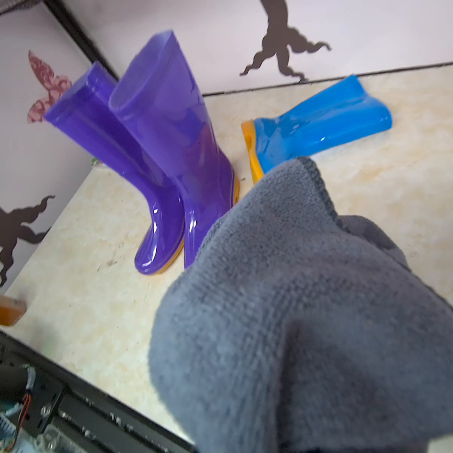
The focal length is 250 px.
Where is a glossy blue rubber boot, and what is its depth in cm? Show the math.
Position in the image: (342, 115)
Opposite edges: (248, 150), (377, 99)
Apparent size = √((377 - 248)² + (150 - 99)²) = 139 px
Actual size ≈ 27.6 cm
Depth = focal length · actual size / apparent size = 250 · 27.6 / 139 = 49.6 cm
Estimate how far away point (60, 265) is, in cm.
61.2
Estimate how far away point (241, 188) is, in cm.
54.1
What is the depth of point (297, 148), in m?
0.506
